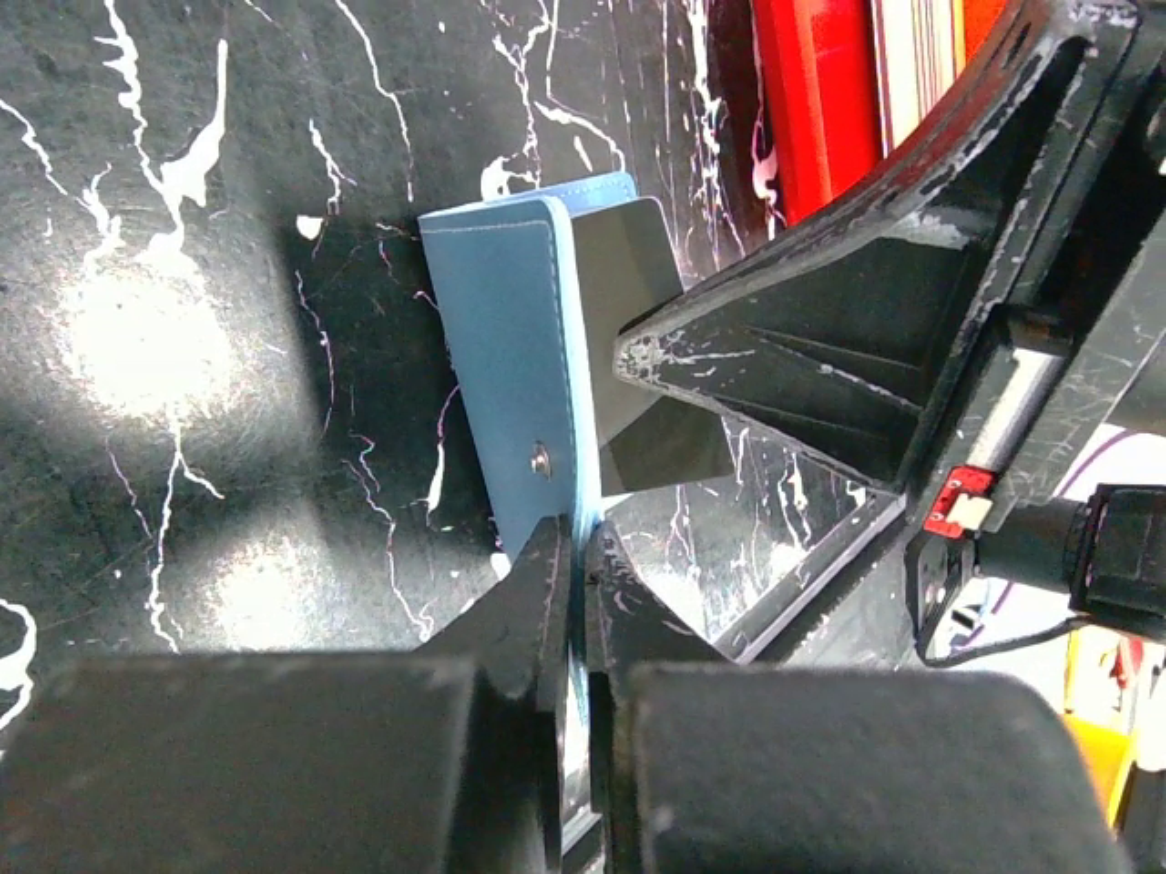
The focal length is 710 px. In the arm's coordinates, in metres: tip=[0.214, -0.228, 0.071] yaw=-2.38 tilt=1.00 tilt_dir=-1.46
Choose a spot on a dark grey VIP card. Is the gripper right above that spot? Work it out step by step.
Dark grey VIP card: pixel (658, 441)
Where the gripper would land: (420, 491)
Error right in the image ≈ 0.057 m
Error up in the image ≈ 0.012 m
Image right, in the arm's axes = (cos(yaw), sin(yaw)) = (cos(-2.38), sin(-2.38)) = (-0.724, -0.690)
Image up, in the arm's axes = (-sin(yaw), cos(yaw)) = (0.690, -0.724)
Move = error right * image right + error up * image up = 0.057 * (-0.724, -0.690) + 0.012 * (0.690, -0.724) = (-0.033, -0.048) m
New position = tip + move = (0.214, -0.228) + (-0.033, -0.048) = (0.181, -0.276) m
Distance to move = sqrt((-0.033)^2 + (-0.048)^2) = 0.058 m
Lined up (within 0.02 m)? 0.058 >= 0.02, so no
